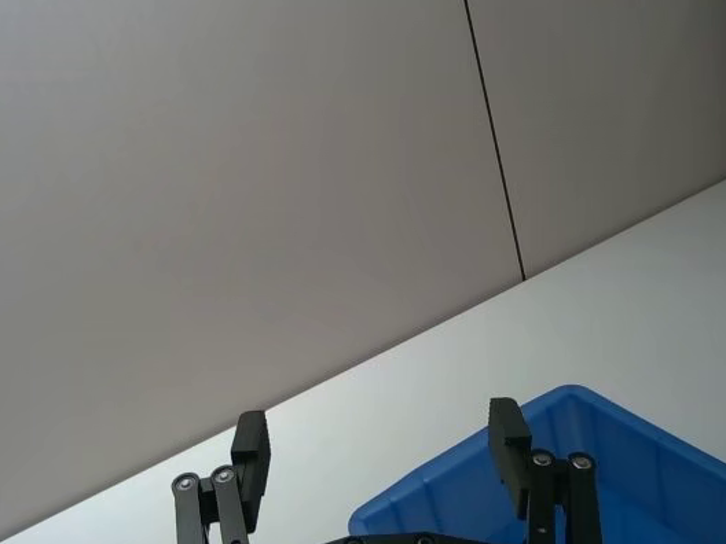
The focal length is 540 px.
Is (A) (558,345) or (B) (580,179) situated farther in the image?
(B) (580,179)

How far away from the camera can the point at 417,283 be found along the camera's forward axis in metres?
0.623

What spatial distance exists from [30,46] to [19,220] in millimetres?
143

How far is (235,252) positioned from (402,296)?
0.647 feet

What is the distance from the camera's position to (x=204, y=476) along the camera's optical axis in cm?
50.1

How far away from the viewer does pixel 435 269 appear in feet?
2.067

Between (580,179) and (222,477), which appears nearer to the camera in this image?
(222,477)

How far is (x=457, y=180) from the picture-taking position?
2.017 ft

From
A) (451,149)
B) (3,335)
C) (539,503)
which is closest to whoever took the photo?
(539,503)

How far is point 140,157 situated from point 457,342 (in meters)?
0.371

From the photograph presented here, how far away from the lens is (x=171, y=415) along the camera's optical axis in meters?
0.536

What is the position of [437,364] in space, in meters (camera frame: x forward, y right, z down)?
(0.570, 0.077, 0.095)

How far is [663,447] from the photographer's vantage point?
305mm

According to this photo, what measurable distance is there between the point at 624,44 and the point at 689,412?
1.557 feet

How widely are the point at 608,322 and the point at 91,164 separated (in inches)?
20.20

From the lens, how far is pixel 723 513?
0.935ft

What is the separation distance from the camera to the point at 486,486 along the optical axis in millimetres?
337

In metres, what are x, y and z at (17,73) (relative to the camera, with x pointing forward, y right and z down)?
(0.419, -0.280, -0.161)

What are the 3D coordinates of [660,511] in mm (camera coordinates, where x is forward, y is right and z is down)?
(328, 174, 140)

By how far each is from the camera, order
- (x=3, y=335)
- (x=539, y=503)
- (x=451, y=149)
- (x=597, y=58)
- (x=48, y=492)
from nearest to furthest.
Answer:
1. (x=539, y=503)
2. (x=3, y=335)
3. (x=48, y=492)
4. (x=451, y=149)
5. (x=597, y=58)

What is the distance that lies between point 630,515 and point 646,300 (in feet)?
0.937

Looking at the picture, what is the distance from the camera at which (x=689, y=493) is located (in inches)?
11.83

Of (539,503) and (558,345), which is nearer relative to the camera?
(539,503)
